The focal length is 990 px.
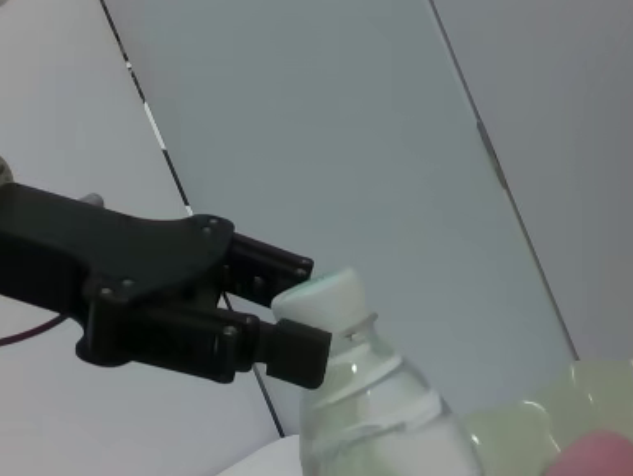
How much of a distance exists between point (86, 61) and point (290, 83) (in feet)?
0.83

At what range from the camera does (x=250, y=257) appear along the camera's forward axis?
1.190ft

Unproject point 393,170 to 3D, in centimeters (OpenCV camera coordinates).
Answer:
(5.6, -4.9, 72.1)

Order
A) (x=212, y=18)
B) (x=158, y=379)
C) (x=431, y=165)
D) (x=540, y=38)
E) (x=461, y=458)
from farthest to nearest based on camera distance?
(x=158, y=379) → (x=212, y=18) → (x=431, y=165) → (x=540, y=38) → (x=461, y=458)

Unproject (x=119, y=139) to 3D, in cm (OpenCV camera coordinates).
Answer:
(-18.5, -9.3, 94.0)

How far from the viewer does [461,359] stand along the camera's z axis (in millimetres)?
746

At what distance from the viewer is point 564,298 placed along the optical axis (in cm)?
64.6

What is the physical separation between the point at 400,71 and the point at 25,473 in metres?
0.46

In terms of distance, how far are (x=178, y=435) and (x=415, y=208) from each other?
354 mm

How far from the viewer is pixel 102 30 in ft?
3.10

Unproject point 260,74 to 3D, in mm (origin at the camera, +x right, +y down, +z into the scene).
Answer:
(-45, -132, 799)

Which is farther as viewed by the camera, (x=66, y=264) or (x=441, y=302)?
(x=441, y=302)

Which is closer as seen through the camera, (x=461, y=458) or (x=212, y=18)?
(x=461, y=458)

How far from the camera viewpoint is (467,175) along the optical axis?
2.190 ft

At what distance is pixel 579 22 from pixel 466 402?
32.2 centimetres

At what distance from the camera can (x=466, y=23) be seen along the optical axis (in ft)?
2.03

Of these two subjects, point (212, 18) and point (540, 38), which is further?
point (212, 18)

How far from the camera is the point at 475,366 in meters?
0.74

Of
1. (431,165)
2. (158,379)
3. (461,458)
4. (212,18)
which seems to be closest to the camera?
(461,458)

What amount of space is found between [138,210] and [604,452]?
57.6cm

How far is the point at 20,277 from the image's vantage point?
347 millimetres

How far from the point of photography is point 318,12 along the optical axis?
0.72m

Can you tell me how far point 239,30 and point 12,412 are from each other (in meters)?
0.37
